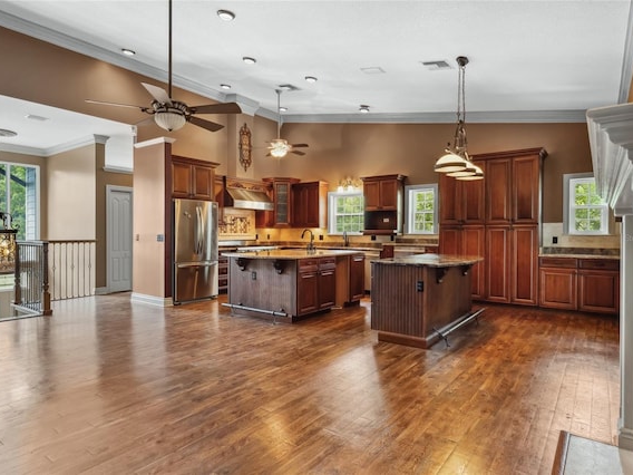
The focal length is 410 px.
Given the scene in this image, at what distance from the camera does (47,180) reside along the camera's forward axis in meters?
9.57

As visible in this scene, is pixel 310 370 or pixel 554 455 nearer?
pixel 554 455

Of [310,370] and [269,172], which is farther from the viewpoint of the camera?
[269,172]

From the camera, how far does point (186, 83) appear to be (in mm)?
7404

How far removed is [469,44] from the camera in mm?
4853

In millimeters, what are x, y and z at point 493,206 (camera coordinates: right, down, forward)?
(2954, -513, 7012)

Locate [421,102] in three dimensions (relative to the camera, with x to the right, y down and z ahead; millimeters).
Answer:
(1849, -2383, 7339)

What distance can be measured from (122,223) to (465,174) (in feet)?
22.9

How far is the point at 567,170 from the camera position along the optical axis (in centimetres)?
687

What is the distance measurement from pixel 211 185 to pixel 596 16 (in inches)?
237

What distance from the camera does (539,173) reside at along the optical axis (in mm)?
6709

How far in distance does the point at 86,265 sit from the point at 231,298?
3.67m

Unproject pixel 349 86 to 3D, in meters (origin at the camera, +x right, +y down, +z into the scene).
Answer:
(0.54, -2.51, 6.90)

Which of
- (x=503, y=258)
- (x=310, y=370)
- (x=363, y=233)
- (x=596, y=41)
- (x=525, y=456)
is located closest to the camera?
(x=525, y=456)

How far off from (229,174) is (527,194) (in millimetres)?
5579

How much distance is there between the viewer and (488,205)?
705cm

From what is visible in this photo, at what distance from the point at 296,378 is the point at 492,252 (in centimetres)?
480

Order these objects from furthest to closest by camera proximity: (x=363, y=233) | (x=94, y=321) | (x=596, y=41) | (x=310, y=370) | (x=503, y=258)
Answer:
(x=363, y=233), (x=503, y=258), (x=94, y=321), (x=596, y=41), (x=310, y=370)

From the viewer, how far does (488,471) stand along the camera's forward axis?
2.17 meters

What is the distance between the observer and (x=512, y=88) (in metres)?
6.15

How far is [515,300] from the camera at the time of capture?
685 centimetres

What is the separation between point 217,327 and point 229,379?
195cm

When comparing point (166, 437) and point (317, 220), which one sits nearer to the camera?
point (166, 437)
